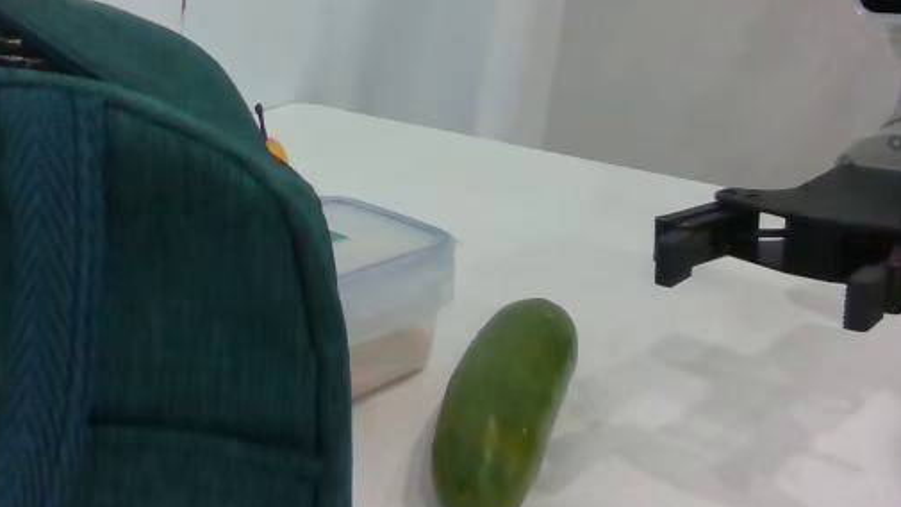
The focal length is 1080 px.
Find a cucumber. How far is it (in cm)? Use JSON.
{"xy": [504, 434], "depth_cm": 40.7}
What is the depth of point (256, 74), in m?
0.95
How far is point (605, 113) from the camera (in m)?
1.65
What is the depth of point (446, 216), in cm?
75.5
